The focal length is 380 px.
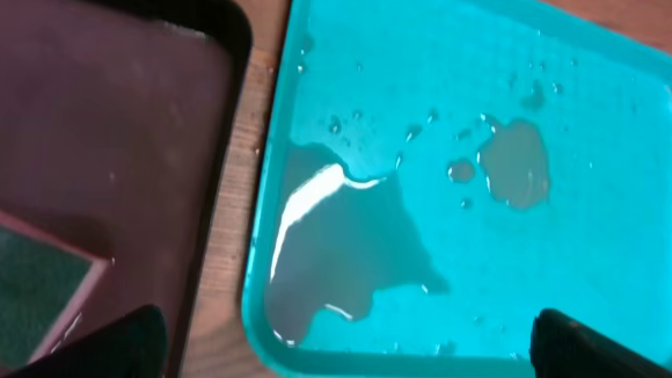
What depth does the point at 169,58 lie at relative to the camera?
22.6cm

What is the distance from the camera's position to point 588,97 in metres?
0.328

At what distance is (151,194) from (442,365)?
215 millimetres

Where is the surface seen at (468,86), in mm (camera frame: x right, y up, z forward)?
(103, 80, 289)

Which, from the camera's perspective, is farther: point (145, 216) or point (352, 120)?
point (352, 120)

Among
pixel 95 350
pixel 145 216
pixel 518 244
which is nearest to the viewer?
pixel 95 350

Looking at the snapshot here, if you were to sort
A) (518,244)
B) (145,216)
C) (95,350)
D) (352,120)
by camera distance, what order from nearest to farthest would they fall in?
(95,350), (145,216), (352,120), (518,244)

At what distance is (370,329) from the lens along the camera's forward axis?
0.804 ft

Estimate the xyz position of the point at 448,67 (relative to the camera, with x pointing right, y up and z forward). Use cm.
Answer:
(8.7, 9.3, 28.6)

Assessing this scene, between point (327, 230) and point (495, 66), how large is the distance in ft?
0.630

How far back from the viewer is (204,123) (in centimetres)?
22.8

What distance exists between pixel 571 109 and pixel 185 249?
326 millimetres

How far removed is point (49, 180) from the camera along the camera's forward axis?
0.202 metres

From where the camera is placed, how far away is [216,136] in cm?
22.9

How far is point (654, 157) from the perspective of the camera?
13.66 inches

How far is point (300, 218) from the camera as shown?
0.240 metres

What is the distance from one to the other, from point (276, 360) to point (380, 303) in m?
0.075

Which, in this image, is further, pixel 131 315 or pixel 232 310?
pixel 232 310

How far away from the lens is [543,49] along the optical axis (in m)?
0.318

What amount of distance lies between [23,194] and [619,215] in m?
0.433

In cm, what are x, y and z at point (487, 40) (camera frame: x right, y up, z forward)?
(12.2, 12.0, 30.0)

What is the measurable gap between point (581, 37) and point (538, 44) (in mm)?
47
